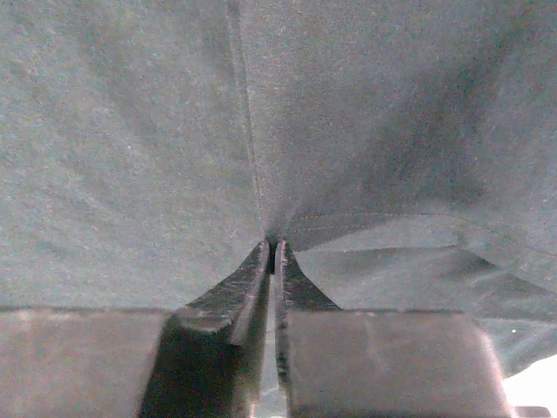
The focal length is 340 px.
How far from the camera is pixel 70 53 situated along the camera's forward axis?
13.2 centimetres

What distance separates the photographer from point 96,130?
0.495 feet

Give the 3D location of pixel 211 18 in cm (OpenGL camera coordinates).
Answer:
(-2.7, 6.9, -12.4)

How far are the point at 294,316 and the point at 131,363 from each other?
0.051ft

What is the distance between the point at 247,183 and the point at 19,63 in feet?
0.34

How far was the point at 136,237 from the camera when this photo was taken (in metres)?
0.19

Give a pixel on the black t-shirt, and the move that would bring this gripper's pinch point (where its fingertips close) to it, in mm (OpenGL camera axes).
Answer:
(175, 148), offset (-45, 45, -6)

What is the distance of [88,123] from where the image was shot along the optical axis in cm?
14.9

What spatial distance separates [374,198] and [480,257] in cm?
7.9

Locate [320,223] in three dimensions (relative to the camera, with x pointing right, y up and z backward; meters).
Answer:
(0.018, -0.008, -0.178)

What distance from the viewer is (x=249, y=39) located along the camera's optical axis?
12.9 cm

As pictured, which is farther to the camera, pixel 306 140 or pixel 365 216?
pixel 365 216

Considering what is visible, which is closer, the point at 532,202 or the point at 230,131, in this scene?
the point at 230,131

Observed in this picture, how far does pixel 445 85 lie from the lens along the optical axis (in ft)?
0.46

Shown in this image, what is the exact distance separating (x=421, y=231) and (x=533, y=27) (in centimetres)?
10.0

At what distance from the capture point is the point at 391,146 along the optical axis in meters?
0.15

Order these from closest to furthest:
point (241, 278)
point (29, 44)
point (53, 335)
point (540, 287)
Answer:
point (53, 335) → point (241, 278) → point (29, 44) → point (540, 287)

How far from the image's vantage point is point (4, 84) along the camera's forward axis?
0.459ft
